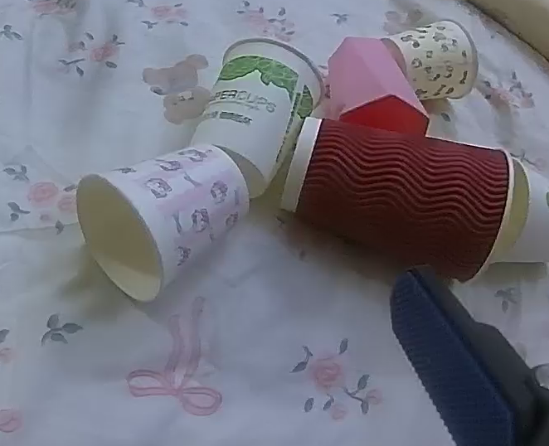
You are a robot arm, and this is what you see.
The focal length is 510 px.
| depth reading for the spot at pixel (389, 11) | 0.480 metres. |
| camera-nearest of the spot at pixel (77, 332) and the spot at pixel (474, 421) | The spot at pixel (474, 421). |
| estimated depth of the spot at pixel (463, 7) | 0.494 metres. |
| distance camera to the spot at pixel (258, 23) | 0.416 metres. |
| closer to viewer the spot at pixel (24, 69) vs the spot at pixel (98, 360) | The spot at pixel (98, 360). |
